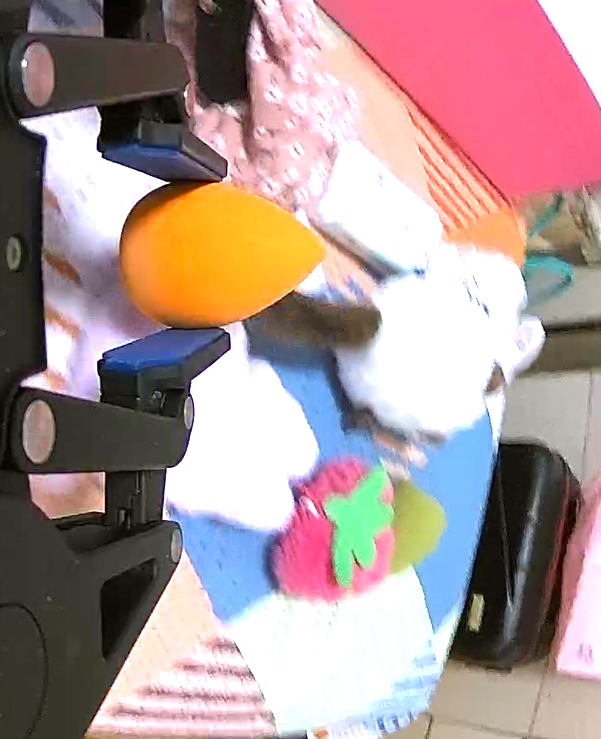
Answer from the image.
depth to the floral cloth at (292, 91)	7.1in.
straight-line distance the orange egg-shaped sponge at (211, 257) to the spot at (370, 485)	6.0in.
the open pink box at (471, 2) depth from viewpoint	10.1in.
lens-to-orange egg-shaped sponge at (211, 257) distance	5.3in.
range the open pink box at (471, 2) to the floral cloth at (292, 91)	5.9in.
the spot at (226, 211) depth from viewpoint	5.4in.
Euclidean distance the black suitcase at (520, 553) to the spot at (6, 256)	34.1in.
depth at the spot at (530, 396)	44.2in.
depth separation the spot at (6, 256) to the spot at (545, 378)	41.8in.
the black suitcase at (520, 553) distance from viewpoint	31.5in.
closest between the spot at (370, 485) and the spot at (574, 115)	The spot at (370, 485).
